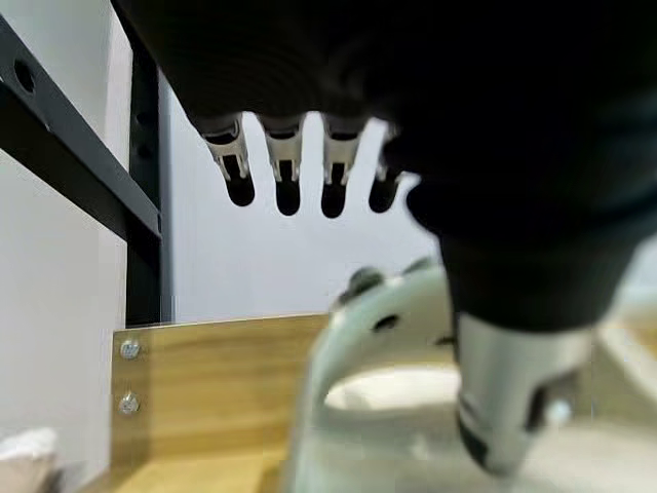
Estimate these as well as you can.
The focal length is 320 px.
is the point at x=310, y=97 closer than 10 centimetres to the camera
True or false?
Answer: True.
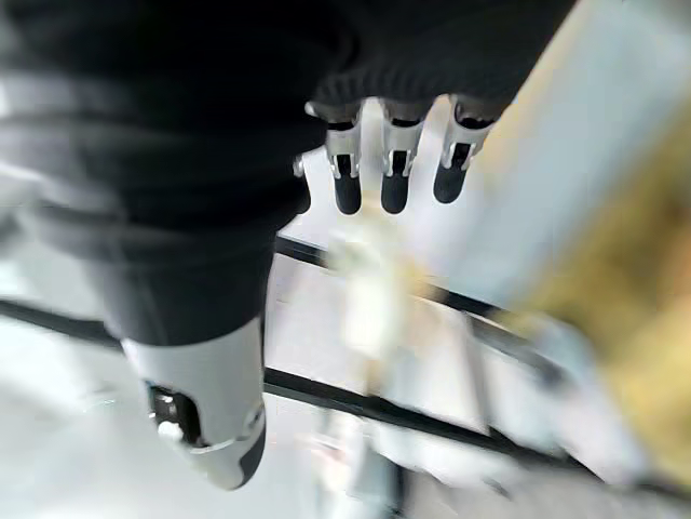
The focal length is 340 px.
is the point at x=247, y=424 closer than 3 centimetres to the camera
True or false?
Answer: False.
